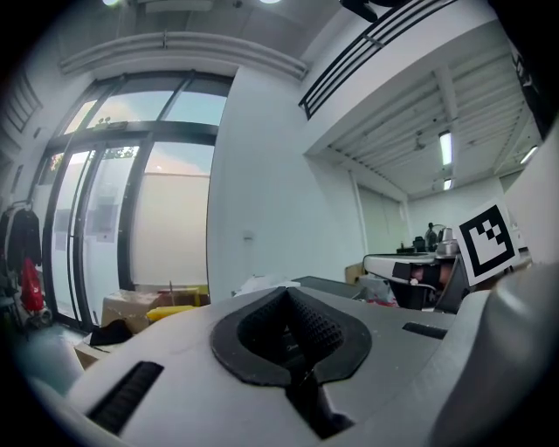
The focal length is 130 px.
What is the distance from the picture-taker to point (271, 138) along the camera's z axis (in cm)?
156.6

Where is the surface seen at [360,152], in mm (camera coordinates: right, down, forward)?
(1436, -1298, 2058)

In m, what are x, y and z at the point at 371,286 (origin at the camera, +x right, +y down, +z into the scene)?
(1.224, 0.880, 1.505)

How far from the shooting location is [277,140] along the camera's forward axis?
5.257 feet

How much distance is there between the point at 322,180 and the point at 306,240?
951 mm

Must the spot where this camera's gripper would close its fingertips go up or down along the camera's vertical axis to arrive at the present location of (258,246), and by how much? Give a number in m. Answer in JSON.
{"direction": "down", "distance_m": 0.179}

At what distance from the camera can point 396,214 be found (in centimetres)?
367.9

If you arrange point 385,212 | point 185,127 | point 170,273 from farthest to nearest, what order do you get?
1. point 385,212
2. point 185,127
3. point 170,273

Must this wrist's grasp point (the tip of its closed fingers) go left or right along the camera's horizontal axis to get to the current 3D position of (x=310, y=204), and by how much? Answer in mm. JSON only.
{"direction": "right", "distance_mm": 352}

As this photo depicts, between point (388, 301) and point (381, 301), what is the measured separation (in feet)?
0.30

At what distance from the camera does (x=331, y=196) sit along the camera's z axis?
187.0cm

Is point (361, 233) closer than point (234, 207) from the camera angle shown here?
No

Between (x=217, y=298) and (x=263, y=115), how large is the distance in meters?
2.30

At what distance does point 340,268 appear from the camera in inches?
66.96

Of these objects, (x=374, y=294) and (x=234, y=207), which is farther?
(x=374, y=294)

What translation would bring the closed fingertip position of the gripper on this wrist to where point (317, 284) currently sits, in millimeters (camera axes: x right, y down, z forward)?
(214, 334, 663)

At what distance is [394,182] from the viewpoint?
311.2cm

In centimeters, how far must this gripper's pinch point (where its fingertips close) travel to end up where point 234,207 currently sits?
121.6

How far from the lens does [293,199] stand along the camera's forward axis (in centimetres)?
154.4

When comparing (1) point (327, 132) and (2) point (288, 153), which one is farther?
(2) point (288, 153)

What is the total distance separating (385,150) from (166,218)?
3548mm

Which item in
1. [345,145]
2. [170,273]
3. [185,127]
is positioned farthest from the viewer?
[345,145]

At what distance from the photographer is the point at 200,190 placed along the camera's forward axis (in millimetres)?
1380

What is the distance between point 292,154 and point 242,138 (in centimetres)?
68.0

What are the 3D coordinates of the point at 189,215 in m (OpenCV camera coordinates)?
(-1.025, -0.083, 1.282)

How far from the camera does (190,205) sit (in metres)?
1.30

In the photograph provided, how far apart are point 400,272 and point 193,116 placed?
2536mm
